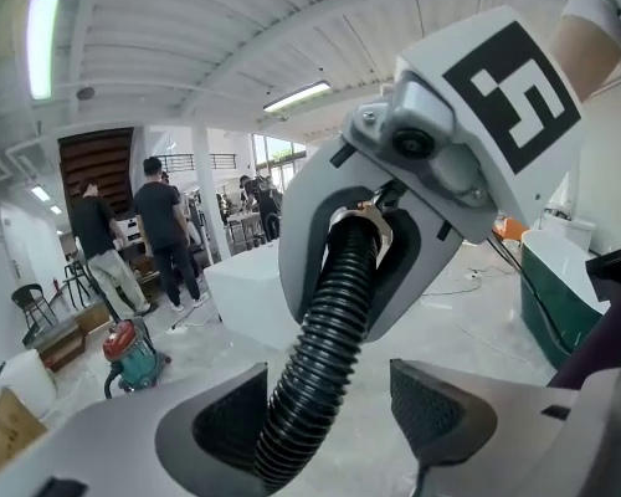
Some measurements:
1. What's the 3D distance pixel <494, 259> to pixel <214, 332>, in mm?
Roughly 3729 mm in a straight line.
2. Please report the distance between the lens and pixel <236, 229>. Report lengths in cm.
It's 392.5 cm away.
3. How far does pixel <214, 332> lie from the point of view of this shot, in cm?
Estimated at 150.1 cm.
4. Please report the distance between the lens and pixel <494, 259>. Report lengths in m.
The depth is 2.076 m.
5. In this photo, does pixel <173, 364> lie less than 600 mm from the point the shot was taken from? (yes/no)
No
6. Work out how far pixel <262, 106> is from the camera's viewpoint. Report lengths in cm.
328.3 cm, roughly.
